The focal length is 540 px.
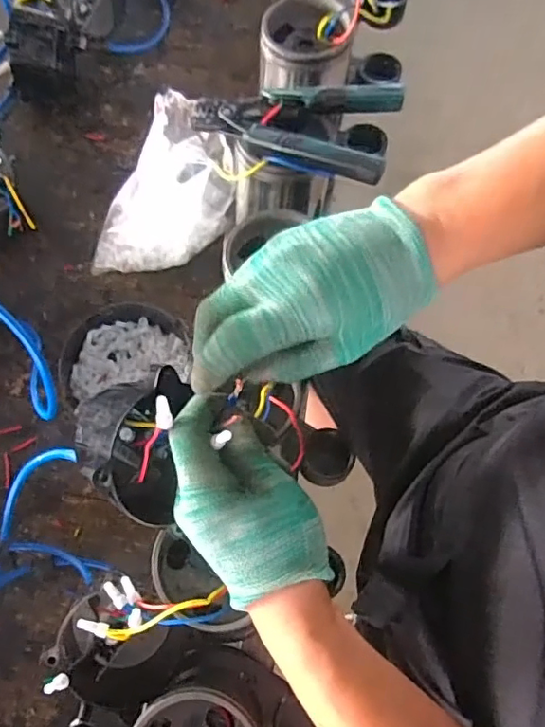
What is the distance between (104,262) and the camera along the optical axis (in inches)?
26.23

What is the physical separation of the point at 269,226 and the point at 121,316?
0.218m

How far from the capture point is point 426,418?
1.861 ft

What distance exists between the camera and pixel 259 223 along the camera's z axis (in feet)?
1.614

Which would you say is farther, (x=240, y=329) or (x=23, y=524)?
(x=23, y=524)

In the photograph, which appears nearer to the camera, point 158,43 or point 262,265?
point 262,265

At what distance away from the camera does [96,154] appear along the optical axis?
0.747 meters

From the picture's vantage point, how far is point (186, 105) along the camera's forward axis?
646 mm

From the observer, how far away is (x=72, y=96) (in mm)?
774

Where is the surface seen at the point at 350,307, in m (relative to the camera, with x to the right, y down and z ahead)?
(0.040, -0.026, 0.306)

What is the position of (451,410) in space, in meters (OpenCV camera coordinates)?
(0.176, 0.054, 0.563)

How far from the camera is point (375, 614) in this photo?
1.490 feet

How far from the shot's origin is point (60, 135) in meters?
0.763

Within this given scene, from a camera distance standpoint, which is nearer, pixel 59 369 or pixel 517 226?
pixel 517 226

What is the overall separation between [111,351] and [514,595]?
1.530 ft

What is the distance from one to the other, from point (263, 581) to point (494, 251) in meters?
0.229

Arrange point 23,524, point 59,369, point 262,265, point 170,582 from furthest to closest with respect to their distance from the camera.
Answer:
point 59,369, point 23,524, point 170,582, point 262,265

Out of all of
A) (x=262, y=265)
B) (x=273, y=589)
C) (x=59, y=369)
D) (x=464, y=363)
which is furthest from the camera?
(x=464, y=363)

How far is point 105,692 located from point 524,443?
0.351m

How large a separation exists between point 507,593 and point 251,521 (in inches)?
5.69

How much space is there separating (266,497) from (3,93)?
747 mm

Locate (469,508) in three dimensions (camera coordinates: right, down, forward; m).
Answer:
(0.128, 0.099, 0.360)

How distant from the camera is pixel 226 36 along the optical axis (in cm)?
85.2
